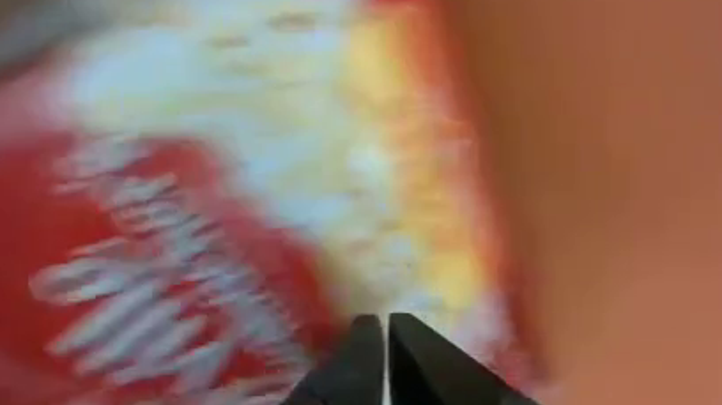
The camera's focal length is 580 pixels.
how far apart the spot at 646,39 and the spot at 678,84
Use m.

approx. 0.012 m

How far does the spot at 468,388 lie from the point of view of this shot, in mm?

approx. 73 mm

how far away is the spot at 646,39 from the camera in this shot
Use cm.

approx. 12.2 cm

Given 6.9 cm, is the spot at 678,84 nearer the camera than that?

no

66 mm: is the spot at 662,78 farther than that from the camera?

yes

